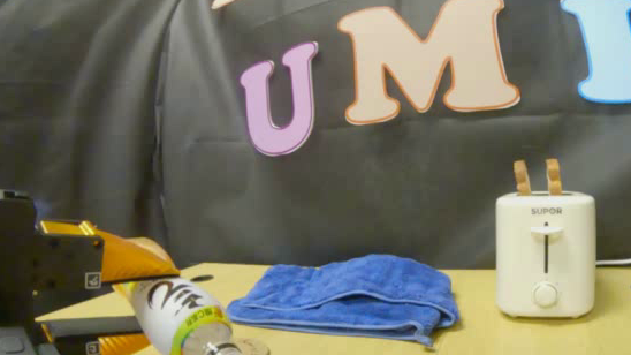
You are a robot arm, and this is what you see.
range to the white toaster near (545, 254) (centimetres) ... 34.8
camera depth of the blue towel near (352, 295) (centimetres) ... 45.4
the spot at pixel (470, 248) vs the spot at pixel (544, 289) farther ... spot at pixel (470, 248)
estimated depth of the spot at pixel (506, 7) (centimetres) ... 65.7
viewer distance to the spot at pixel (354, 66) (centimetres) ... 85.5
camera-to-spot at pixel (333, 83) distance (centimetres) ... 88.5
